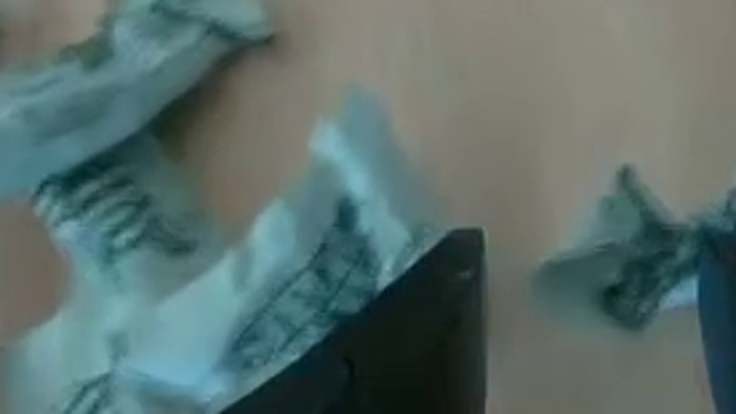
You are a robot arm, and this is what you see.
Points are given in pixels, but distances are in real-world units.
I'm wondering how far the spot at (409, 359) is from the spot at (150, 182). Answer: 8.1 cm.
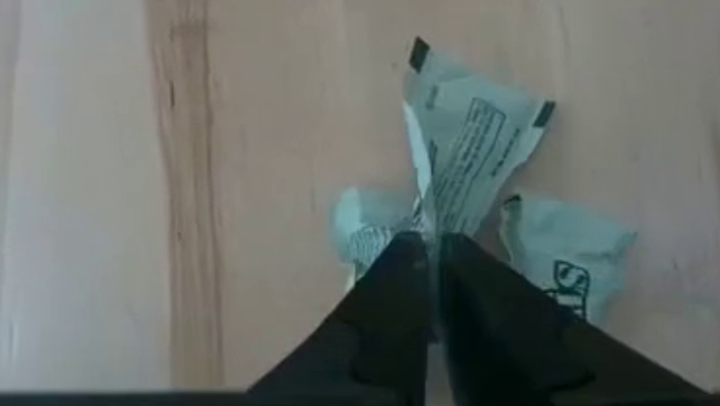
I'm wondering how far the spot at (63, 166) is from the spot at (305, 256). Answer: 6.6 cm.
